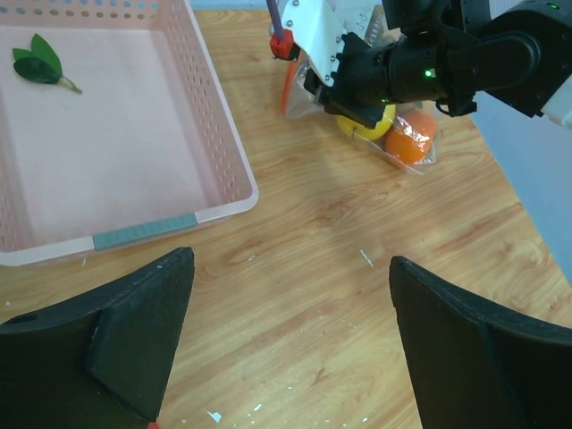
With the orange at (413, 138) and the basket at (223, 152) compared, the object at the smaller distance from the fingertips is the basket.
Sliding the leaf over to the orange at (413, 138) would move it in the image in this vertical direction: down.
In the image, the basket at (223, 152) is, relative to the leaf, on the right.
